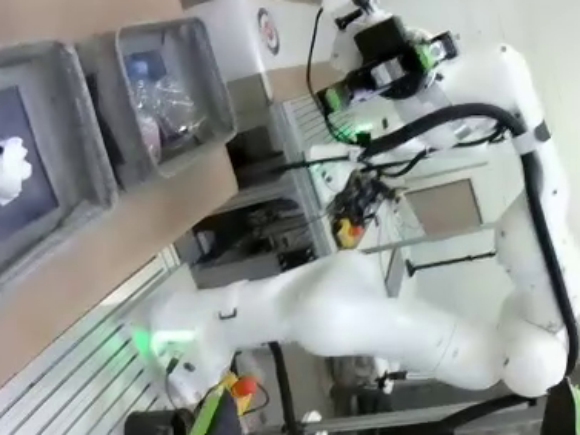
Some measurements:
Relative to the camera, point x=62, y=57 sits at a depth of six hundred nine millimetres.
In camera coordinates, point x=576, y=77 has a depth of three thousand one hundred thirteen millimetres.
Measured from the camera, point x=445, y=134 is seven hundred one millimetres away.
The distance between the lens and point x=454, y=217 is two thousand seven hundred forty-six millimetres.
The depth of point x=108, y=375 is eight hundred sixty-four millimetres.
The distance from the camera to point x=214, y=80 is nine hundred fifty-six millimetres.
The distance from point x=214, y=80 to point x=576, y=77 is two thousand nine hundred fifty-two millimetres.
